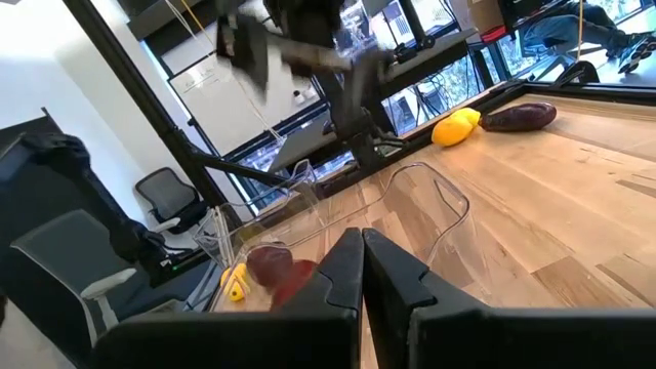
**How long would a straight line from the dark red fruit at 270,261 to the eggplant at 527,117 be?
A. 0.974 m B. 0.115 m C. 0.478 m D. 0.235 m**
C

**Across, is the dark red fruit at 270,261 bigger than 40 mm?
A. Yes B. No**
A

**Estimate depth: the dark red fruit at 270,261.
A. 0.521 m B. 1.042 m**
A

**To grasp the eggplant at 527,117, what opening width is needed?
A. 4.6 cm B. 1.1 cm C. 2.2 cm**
A

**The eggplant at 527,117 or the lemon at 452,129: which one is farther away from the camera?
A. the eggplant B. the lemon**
B

